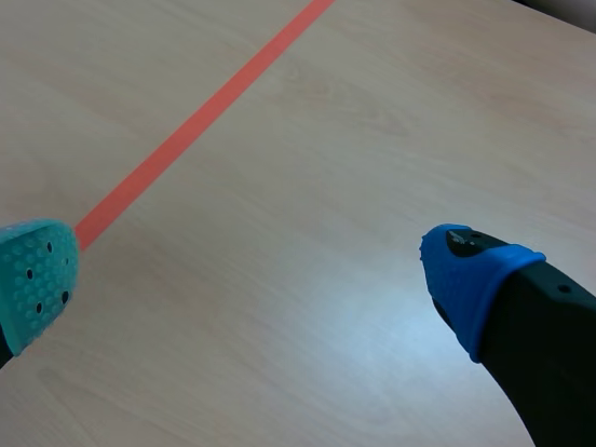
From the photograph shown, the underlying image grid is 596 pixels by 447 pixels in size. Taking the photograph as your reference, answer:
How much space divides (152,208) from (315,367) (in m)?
0.173

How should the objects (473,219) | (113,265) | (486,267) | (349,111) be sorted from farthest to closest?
(349,111) → (473,219) → (113,265) → (486,267)

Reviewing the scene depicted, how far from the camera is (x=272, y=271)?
1.037 ft

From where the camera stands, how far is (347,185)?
365mm

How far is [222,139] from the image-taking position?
373 millimetres

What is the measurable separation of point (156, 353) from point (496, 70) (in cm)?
44.6

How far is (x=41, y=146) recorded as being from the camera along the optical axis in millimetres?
348

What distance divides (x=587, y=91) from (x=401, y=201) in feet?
0.934

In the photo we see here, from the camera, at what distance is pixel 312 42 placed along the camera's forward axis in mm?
455

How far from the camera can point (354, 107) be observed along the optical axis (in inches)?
16.26

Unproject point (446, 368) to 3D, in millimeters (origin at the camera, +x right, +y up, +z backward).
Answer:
(104, -102, -295)

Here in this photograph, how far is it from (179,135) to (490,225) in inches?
11.02

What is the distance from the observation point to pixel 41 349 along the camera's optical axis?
268mm

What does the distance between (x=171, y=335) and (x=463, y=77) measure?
392 millimetres

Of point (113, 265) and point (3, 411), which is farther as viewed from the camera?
point (113, 265)

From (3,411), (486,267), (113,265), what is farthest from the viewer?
(113,265)

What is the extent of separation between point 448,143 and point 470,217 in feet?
0.270

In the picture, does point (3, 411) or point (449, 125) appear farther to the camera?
point (449, 125)

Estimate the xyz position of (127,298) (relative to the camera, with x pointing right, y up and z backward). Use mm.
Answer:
(-119, -53, -292)

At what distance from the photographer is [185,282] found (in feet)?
0.996

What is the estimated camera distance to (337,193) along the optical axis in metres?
0.359

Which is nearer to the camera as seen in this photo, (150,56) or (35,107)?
(35,107)

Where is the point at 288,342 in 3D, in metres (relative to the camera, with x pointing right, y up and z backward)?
(-0.006, -0.082, -0.291)
